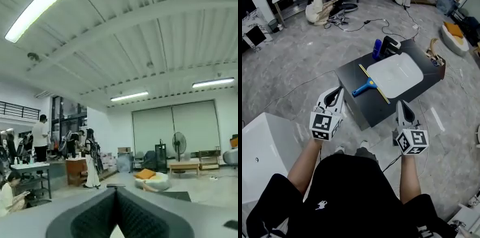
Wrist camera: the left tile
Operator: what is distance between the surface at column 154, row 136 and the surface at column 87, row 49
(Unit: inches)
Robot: 159.2 inches
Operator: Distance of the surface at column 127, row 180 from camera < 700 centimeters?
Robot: yes
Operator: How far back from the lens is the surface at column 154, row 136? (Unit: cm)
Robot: 497.2 centimeters
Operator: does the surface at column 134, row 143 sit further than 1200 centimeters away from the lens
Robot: no
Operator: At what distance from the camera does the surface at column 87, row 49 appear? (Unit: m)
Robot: 2.172 meters
